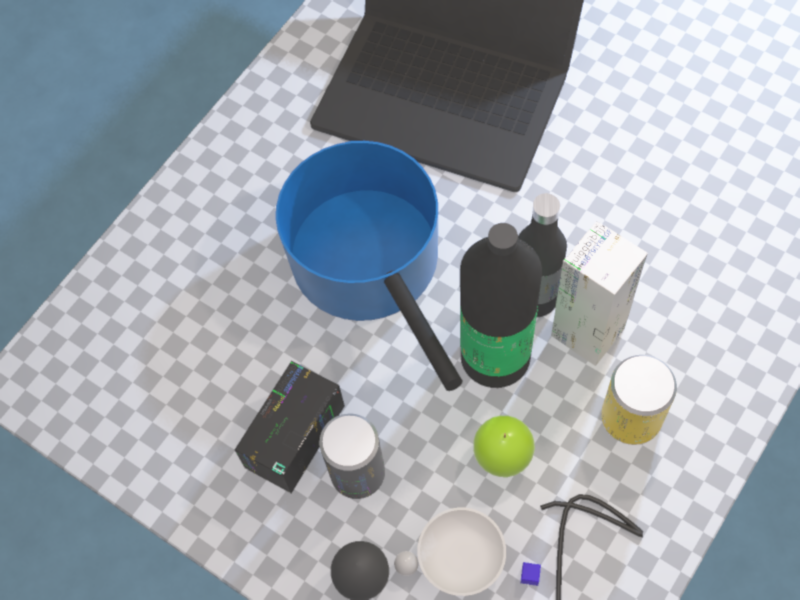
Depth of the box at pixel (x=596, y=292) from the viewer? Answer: 4.2 feet
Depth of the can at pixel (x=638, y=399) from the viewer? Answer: 4.3 feet
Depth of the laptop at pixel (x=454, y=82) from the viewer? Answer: 5.3 feet
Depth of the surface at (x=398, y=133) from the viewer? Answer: 5.2 feet
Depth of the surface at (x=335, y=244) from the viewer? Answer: 5.0 feet
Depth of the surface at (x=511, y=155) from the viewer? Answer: 5.1 feet
